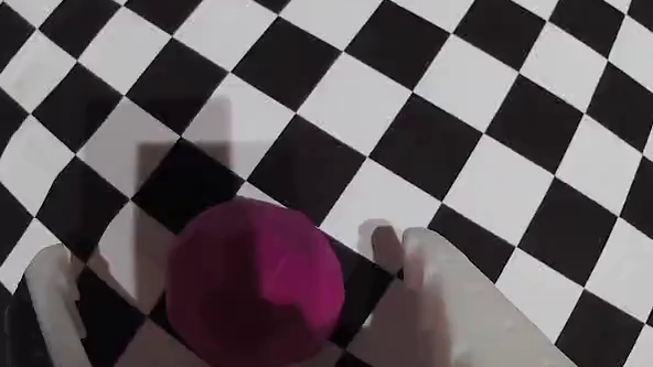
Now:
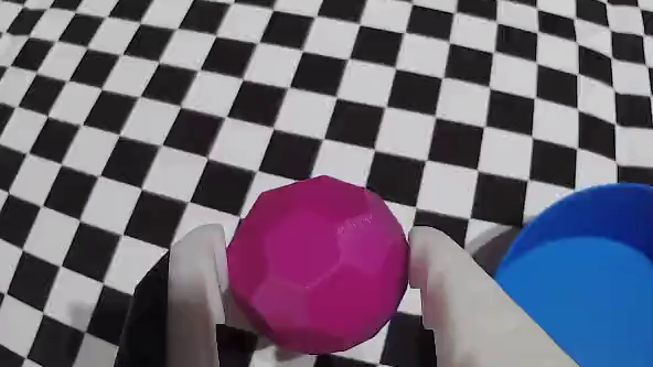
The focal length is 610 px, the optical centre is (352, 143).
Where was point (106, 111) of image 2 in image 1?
out of view
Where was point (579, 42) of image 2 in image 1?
out of view
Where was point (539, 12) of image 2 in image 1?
out of view
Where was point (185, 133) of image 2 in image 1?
[579, 15]
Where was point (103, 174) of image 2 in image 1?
[457, 31]
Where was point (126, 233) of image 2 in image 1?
[488, 131]
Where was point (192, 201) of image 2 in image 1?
[588, 112]
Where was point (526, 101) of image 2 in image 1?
out of view
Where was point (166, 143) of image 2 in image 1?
[553, 19]
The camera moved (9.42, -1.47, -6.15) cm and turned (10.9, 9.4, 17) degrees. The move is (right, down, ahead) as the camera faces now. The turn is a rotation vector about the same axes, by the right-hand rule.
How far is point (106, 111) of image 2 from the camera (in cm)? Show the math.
Same point in image 1: out of view, so can't triangulate
Estimated depth: about 23.6 cm
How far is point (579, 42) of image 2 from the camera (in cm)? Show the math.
Same point in image 1: out of view, so can't triangulate
Estimated depth: about 26.5 cm
